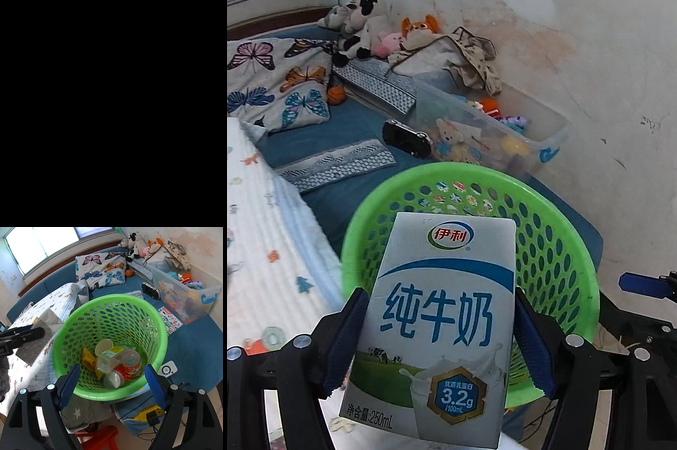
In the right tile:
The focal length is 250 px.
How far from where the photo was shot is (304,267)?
18.7cm

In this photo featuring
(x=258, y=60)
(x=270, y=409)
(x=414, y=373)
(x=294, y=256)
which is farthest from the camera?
(x=258, y=60)

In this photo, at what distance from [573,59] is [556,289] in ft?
2.27

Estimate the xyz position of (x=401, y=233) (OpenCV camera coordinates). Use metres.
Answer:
(-0.026, 0.004, 0.130)

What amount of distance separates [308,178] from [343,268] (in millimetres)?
582

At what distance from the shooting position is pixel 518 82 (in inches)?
29.31

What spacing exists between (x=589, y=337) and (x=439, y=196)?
0.24 meters

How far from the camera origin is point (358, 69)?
0.89 m

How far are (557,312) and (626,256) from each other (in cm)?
71.3

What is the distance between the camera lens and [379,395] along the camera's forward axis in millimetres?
78

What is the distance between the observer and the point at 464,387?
0.08 m

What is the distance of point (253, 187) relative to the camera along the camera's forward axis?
0.725ft

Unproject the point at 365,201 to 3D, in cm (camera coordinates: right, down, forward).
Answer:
(-8.5, -2.3, 23.7)

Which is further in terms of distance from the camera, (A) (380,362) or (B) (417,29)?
(B) (417,29)

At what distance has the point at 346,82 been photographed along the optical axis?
0.94 m

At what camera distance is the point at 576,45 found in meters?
0.55

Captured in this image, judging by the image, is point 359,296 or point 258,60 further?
point 258,60

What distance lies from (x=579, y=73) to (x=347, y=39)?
99.8 cm

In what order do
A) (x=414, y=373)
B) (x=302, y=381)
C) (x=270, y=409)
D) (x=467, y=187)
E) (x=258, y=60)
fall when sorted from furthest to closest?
(x=258, y=60)
(x=467, y=187)
(x=270, y=409)
(x=414, y=373)
(x=302, y=381)

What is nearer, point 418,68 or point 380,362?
point 380,362

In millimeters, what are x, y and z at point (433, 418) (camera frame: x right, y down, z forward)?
(-5, 72, 74)

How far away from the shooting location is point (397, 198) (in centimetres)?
27.6

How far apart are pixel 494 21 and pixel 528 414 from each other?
1.17 meters
